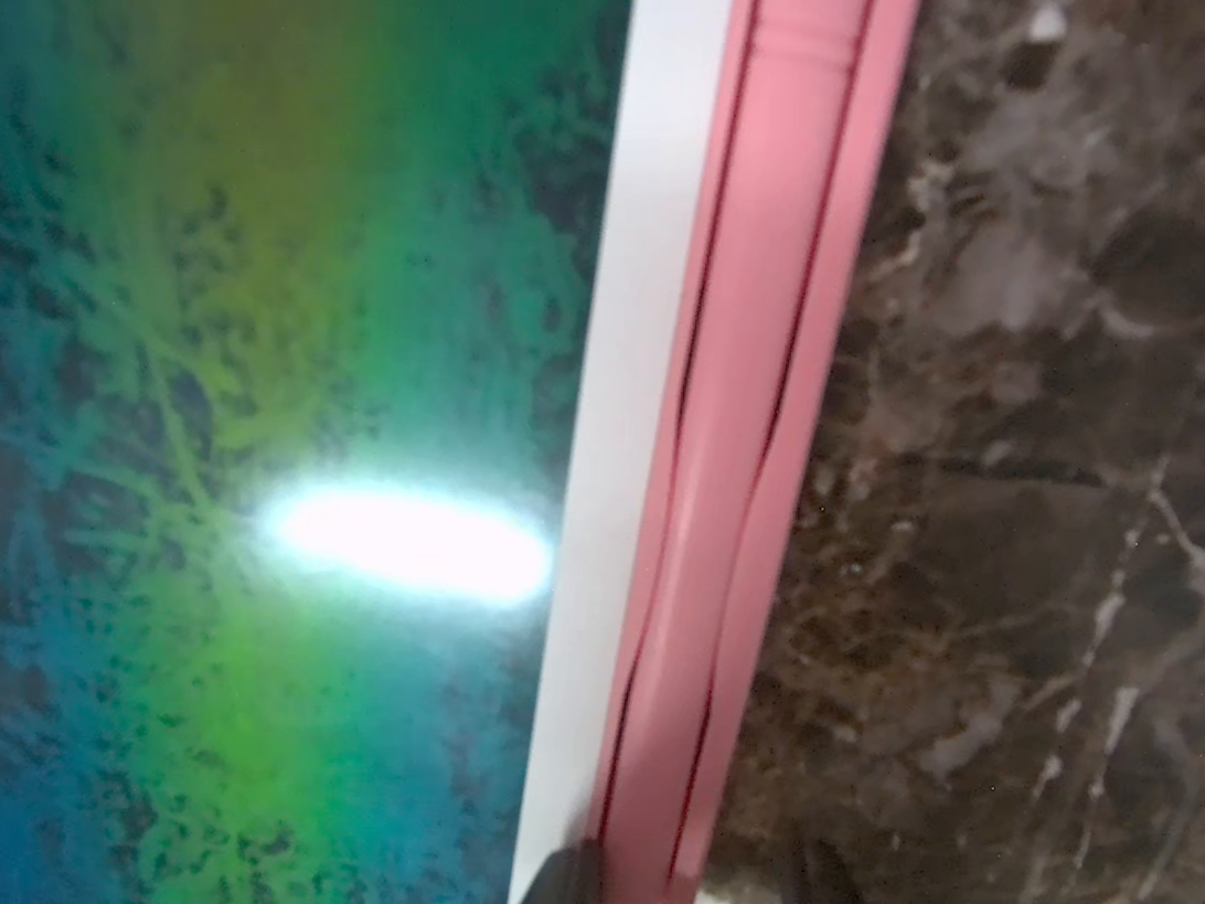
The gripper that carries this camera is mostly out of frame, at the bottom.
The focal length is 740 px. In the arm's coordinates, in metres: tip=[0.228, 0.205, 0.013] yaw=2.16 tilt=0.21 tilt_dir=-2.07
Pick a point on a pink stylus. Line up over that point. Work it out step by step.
Pink stylus: at (782, 236)
Spot straight below the gripper: (691, 866)
Error right in the image: about 0.008 m
Error up in the image: about 0.074 m
Image right, in the arm's axes = (cos(yaw), sin(yaw)) = (cos(2.16), sin(2.16)) = (-0.556, 0.831)
Image up, in the arm's axes = (-sin(yaw), cos(yaw)) = (-0.831, -0.556)
Move = error right * image right + error up * image up = 0.008 * (-0.556, 0.831) + 0.074 * (-0.831, -0.556) = (-0.066, -0.034) m
New position = tip + move = (0.228, 0.205) + (-0.066, -0.034) = (0.162, 0.171) m
Length of the move = sqrt((-0.066)^2 + (-0.034)^2) = 0.074 m
Lined up already (within 0.02 m)? 0.074 >= 0.02, so no
